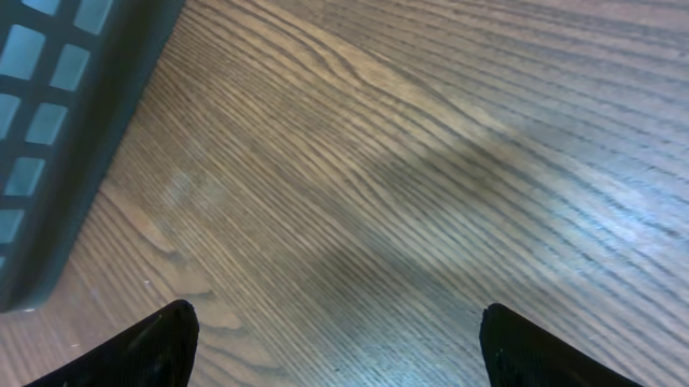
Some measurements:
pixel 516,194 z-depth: 0.14 m
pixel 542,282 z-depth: 0.14 m
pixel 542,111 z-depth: 0.14 m
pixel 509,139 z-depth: 0.15 m
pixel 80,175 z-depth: 0.24 m
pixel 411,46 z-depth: 0.17 m
